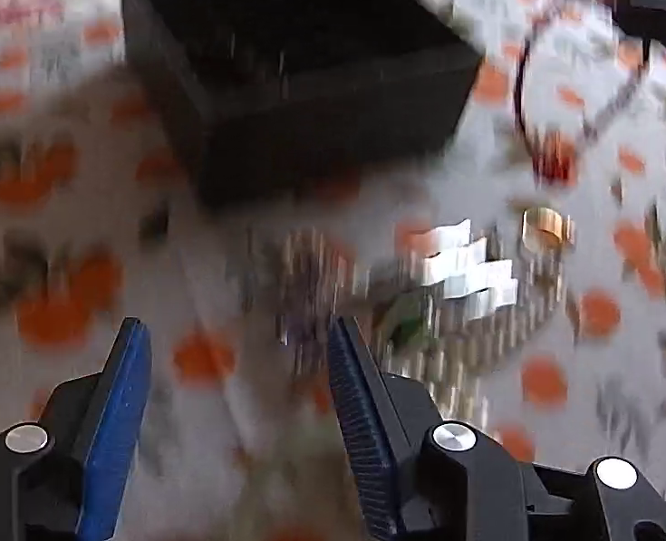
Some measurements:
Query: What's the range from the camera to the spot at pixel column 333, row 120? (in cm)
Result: ~20.3 centimeters
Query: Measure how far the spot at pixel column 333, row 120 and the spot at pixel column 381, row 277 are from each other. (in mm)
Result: ~62 millimeters
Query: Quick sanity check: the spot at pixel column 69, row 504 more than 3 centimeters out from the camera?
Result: yes
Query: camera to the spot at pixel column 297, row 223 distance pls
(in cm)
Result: ~22.3 centimeters
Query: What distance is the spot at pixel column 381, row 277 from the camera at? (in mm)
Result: ~214 millimeters
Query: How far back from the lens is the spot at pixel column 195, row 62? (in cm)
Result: ~25.7 centimeters
